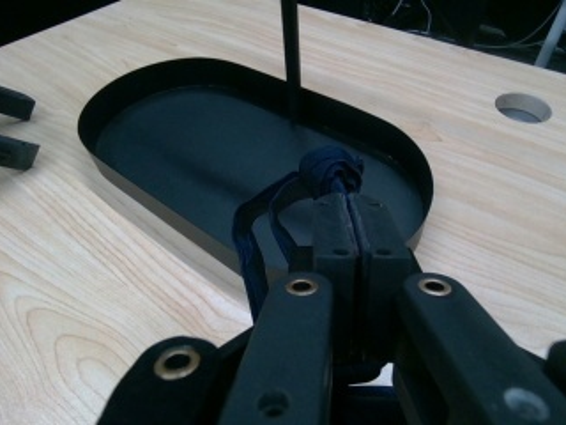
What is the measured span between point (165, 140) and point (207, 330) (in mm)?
182

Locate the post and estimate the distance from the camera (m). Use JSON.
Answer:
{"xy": [290, 54], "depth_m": 0.288}

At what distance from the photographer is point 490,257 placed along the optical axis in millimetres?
235

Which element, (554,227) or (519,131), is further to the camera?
(519,131)

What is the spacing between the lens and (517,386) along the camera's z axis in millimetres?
47

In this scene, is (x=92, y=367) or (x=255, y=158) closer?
(x=92, y=367)

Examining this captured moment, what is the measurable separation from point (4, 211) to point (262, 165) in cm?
19.3

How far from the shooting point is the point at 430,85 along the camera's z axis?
0.371 m

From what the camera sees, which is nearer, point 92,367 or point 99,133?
point 92,367

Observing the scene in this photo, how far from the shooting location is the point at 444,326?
6.0 centimetres

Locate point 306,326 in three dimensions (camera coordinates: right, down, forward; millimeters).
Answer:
(4, 18, 62)

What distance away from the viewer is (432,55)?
16.12 inches

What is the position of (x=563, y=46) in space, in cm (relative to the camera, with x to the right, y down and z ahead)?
(124.6, -73.7, 159.9)

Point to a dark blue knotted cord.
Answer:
(329, 167)

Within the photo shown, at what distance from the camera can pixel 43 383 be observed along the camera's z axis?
0.210 m

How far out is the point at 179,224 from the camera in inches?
10.00

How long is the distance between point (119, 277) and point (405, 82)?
31.1 centimetres

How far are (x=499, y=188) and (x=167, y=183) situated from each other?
251 mm

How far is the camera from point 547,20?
1.500 m
